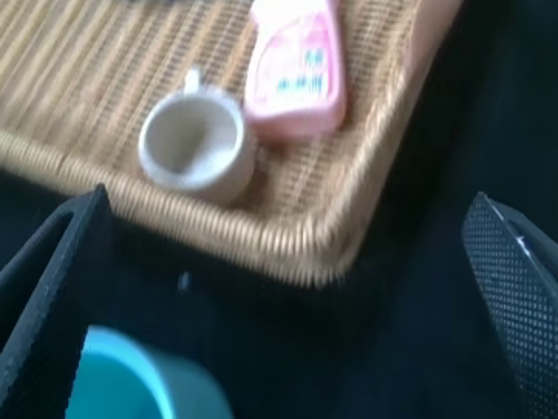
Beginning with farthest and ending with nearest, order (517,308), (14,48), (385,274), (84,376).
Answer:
1. (14,48)
2. (385,274)
3. (84,376)
4. (517,308)

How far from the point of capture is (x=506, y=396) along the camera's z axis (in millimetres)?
228

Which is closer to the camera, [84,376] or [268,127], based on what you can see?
[84,376]

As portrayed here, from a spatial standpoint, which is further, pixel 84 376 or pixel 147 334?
pixel 147 334

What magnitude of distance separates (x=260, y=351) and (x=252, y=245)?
0.251 feet

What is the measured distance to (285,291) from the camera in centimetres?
26.5

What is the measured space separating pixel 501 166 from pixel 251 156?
12.9cm

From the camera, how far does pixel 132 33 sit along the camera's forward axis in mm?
341

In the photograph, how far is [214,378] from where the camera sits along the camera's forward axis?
10.08 inches

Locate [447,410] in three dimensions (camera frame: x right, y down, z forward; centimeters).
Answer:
(7.7, 9.2, 23.0)

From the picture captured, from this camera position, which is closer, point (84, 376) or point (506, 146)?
point (84, 376)

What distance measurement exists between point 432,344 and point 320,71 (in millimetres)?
145

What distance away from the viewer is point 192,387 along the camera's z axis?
0.198 metres

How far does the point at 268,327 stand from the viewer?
0.853ft

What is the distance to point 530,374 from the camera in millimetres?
102

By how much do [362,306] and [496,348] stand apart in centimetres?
6.4

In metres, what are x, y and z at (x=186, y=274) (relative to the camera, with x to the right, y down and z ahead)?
(-0.052, 0.037, 0.279)

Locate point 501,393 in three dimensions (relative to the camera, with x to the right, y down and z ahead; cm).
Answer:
(10.0, 8.3, 22.8)

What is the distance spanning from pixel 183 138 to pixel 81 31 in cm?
15.0

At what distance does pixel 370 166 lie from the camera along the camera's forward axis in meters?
0.212

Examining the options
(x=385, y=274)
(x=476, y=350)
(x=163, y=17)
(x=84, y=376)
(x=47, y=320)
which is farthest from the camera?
(x=163, y=17)

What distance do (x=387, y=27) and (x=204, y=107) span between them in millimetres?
120

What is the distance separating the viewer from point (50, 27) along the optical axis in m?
0.361
